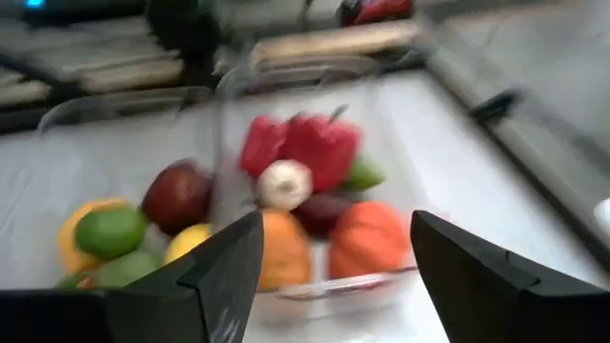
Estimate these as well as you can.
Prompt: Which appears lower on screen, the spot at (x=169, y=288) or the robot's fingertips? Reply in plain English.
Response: In the picture, the spot at (x=169, y=288) appears lower than the robot's fingertips.

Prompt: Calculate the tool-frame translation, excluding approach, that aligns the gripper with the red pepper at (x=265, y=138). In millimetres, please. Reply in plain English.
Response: You'd move 56 millimetres to the left and 24 millimetres down.

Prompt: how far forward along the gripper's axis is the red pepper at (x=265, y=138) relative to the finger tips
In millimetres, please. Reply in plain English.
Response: About 215 millimetres, forward only.

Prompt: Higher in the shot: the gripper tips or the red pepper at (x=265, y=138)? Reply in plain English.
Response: In the shot, the red pepper at (x=265, y=138) appears higher than the gripper tips.

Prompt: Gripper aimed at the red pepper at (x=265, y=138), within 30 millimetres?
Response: No

